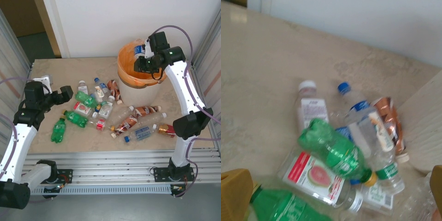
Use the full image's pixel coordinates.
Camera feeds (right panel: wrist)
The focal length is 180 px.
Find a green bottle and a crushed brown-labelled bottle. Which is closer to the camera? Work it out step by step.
Green bottle: pixel (335, 154), depth ≈ 29.0 cm
Crushed brown-labelled bottle: pixel (388, 122), depth ≈ 42.8 cm
Depths: 29.0 < 42.8
Closer: green bottle
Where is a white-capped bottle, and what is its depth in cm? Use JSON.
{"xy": [310, 104], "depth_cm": 37.7}
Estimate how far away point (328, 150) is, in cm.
28.9
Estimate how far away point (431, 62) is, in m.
0.769
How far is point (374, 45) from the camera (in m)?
0.674
